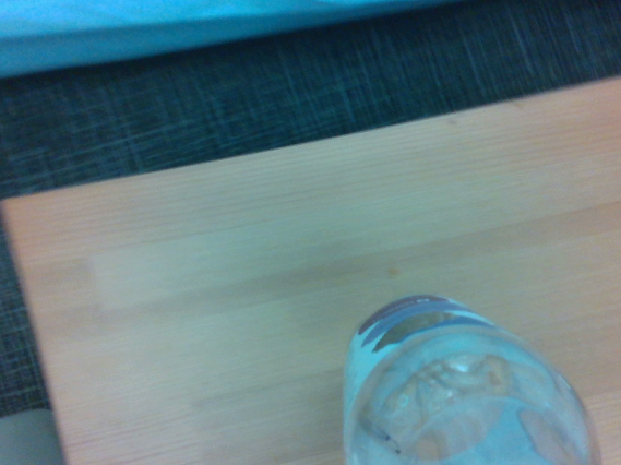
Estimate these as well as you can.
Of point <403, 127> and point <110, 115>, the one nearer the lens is point <403, 127>.
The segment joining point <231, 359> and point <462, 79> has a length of 565 mm.
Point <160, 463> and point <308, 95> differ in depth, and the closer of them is point <160, 463>.
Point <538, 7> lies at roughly 815 mm from the camera.
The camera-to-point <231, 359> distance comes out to 354 mm.
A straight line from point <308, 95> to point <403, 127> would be 451 mm long.
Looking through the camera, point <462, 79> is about 804 mm away.
